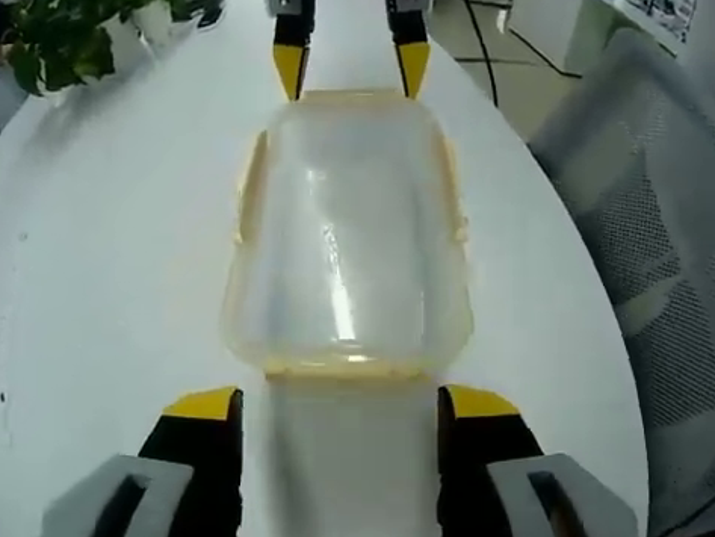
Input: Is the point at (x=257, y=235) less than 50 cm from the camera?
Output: yep
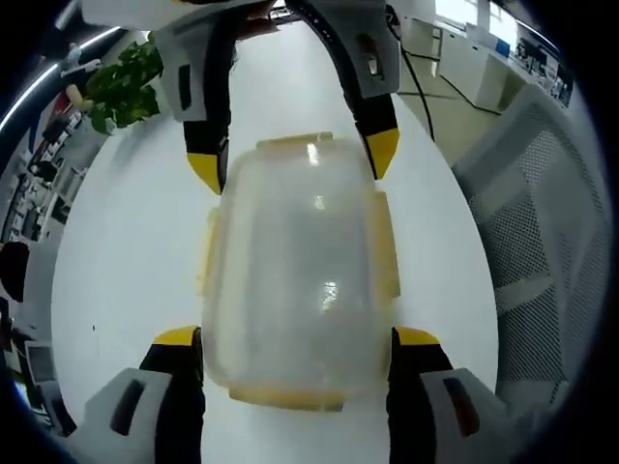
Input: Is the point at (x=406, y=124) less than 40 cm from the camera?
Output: yep
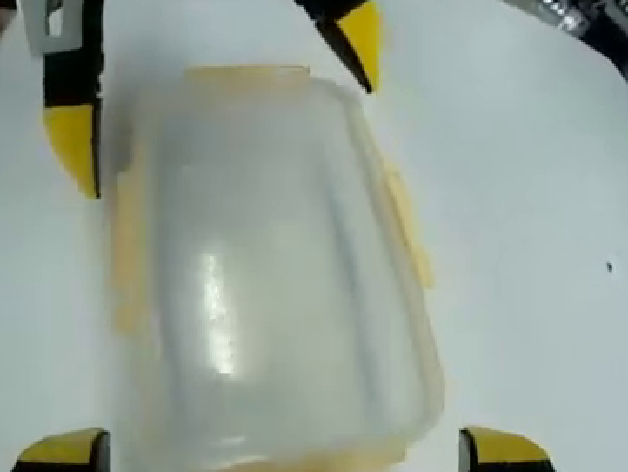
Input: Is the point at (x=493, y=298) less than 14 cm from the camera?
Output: nope
